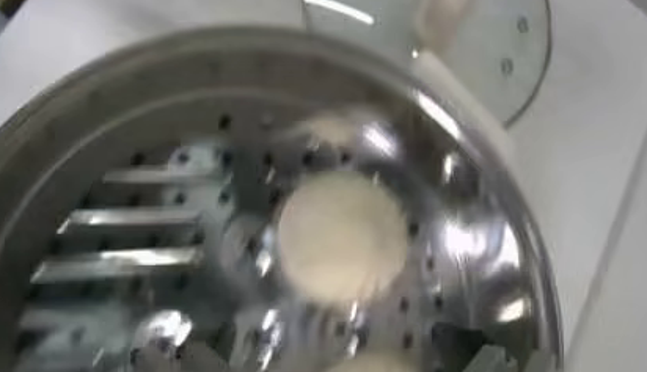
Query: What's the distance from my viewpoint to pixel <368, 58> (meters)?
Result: Maybe 0.256 m.
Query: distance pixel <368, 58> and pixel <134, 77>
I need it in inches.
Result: ~4.4 in
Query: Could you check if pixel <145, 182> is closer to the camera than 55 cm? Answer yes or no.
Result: Yes.
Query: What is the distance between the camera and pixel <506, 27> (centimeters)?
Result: It's 53.9 cm away.
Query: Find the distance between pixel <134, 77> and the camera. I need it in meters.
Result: Close to 0.231 m.
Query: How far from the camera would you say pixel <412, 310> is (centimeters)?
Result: Pixel <412, 310> sits about 31.3 cm away.
